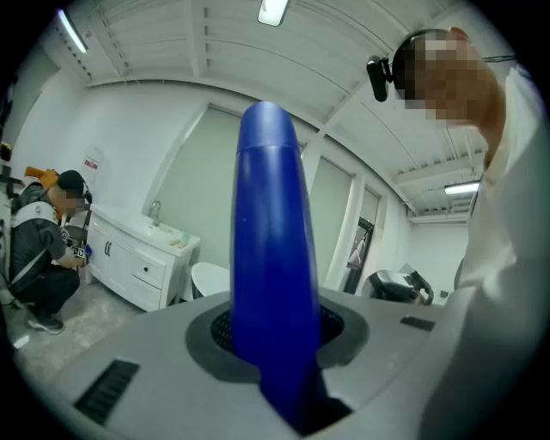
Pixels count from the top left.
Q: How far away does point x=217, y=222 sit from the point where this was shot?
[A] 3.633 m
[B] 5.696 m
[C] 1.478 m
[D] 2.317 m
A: [C]
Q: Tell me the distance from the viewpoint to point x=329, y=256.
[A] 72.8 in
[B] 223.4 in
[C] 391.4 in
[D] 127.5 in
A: [A]
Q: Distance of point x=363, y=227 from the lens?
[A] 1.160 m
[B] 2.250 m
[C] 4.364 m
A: [B]
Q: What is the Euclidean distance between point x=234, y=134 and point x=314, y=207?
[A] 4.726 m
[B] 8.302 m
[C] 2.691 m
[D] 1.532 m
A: [D]
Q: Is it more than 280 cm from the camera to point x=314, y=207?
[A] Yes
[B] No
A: [B]
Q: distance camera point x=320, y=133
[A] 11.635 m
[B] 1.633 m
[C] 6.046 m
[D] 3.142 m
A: [B]
